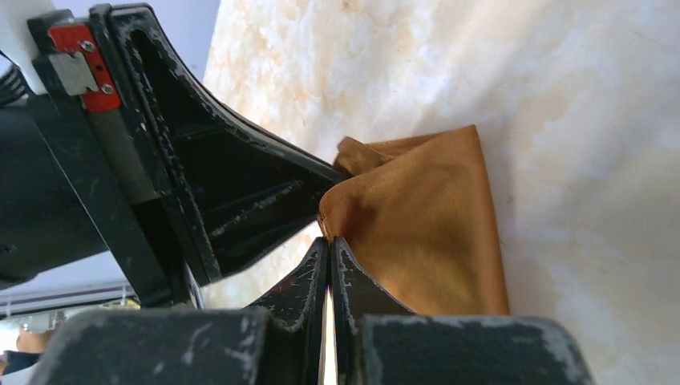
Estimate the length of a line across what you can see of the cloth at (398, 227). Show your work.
Physical span ≈ 7.2 cm
Endpoints: (324, 235), (494, 219)
Span in pixels = √((494 − 324)² + (235 − 219)²) = 171 px
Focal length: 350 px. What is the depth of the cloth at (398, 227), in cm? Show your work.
Depth = focal length × physical span / span in pixels = 350 × 7.2 / 171 = 14.7 cm
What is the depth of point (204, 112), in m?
0.11
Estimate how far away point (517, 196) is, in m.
0.13
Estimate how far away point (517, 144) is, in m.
0.13
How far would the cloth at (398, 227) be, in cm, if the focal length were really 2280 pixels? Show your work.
Depth = focal length × physical span / span in pixels = 2280 × 7.2 / 171 = 96.0 cm
